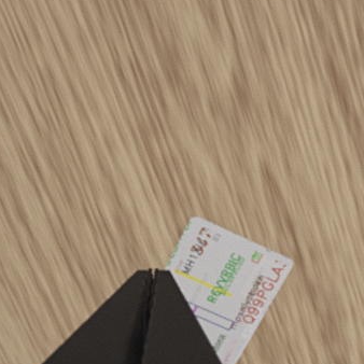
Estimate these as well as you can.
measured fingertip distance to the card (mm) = 91
